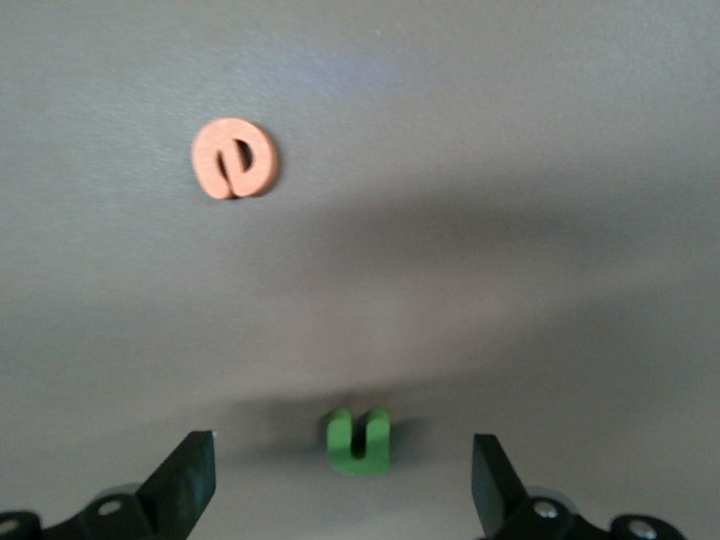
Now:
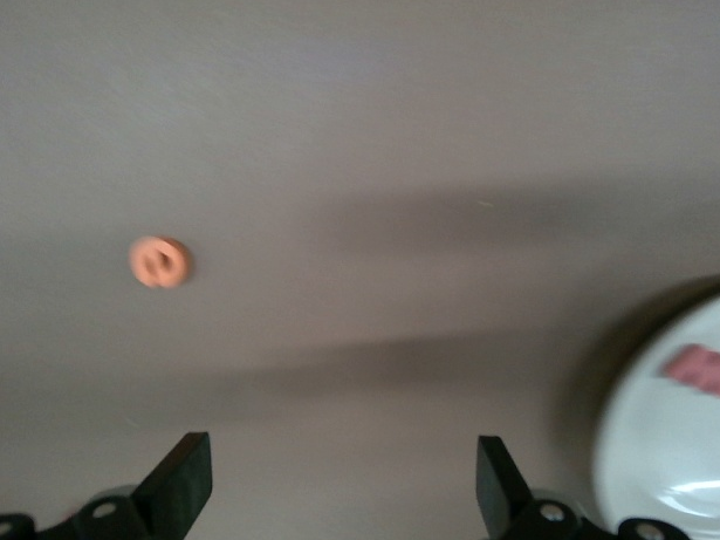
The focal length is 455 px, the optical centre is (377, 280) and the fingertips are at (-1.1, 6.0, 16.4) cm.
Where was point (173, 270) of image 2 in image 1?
[254, 169]
